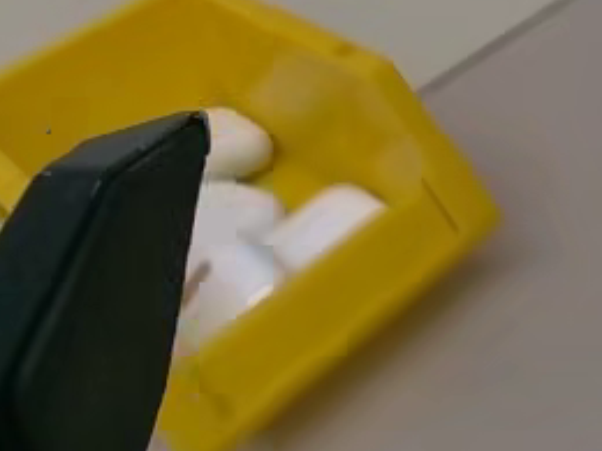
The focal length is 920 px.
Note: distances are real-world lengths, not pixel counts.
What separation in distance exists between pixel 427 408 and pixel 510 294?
4.8cm

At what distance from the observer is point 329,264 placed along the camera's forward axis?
0.890 ft

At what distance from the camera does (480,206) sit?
0.284m

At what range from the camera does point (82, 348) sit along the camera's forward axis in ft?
0.236

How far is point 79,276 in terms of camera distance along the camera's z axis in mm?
72

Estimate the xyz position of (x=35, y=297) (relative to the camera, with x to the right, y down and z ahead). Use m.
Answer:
(-0.018, 0.005, 0.069)

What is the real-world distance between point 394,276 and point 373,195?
0.051 meters

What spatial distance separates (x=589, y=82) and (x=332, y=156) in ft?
0.389

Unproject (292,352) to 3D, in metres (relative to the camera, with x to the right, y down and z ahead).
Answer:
(-0.001, 0.035, 0.268)

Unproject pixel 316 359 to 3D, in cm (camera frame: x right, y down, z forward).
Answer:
(0.5, 3.8, 27.0)

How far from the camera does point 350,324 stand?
10.77 inches

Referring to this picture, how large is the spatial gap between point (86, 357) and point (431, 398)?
21.6cm

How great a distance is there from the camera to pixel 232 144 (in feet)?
1.190

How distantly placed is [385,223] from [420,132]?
0.099 ft

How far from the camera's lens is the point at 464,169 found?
0.283 m

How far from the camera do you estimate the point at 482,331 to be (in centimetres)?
28.8

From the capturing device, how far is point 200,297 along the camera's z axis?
30.5 centimetres
